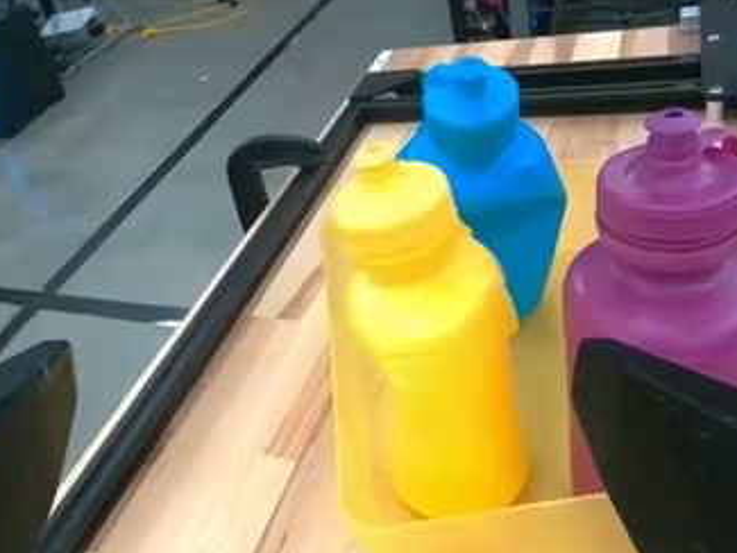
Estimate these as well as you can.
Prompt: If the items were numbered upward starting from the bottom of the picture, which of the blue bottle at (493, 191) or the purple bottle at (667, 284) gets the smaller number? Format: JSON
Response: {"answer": "the purple bottle"}

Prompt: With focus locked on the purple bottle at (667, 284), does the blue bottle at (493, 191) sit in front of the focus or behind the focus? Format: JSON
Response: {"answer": "behind the focus"}

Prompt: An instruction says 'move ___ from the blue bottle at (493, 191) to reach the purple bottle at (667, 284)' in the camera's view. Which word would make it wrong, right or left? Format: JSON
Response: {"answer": "left"}

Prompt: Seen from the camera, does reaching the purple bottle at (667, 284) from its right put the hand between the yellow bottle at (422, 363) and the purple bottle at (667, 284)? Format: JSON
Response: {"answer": "no"}

